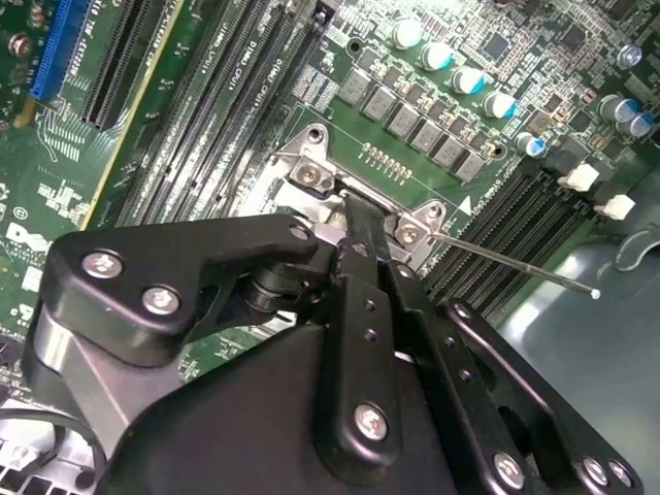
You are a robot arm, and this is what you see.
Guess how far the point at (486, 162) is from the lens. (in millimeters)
Around 158 millimeters
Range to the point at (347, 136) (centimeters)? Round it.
Around 15 centimeters
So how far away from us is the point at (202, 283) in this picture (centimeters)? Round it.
Around 8 centimeters
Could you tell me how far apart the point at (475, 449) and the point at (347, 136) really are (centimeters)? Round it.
Around 11 centimeters
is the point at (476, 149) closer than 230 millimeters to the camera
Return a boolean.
True
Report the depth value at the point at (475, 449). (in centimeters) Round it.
Around 7 centimeters
